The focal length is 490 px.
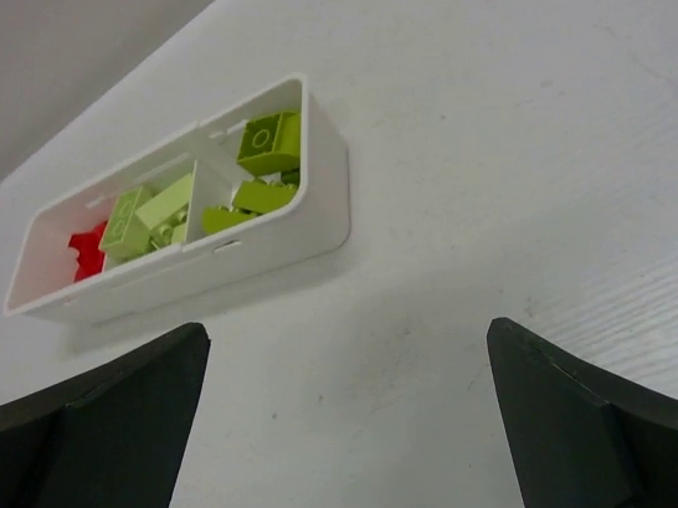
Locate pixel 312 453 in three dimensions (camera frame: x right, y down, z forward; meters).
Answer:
(-0.014, 0.107, 0.260)

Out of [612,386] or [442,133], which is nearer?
[612,386]

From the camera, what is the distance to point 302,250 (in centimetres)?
30.1

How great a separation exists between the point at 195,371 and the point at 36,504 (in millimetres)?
68

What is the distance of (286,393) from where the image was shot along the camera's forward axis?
0.937 feet

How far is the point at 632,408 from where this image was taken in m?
0.076

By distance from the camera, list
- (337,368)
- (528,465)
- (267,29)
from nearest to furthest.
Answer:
(528,465), (337,368), (267,29)

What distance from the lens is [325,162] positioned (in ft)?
0.945

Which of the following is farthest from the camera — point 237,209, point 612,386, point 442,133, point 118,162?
point 118,162

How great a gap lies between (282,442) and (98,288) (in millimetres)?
166

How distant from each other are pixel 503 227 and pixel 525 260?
0.022 m

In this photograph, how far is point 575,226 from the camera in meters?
0.230

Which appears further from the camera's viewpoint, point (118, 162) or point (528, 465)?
point (118, 162)

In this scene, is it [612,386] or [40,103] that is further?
[40,103]

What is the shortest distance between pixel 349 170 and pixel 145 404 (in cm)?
23.9

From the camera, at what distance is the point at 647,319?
19.7 centimetres

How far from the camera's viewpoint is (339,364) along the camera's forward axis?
10.75 inches

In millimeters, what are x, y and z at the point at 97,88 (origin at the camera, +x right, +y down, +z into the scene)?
(-298, -204, 624)

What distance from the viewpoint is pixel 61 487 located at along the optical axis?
81mm

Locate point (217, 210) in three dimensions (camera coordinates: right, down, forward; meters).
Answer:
(-0.079, -0.028, 0.326)

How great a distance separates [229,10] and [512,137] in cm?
37.2

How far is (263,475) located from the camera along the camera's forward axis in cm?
27.2
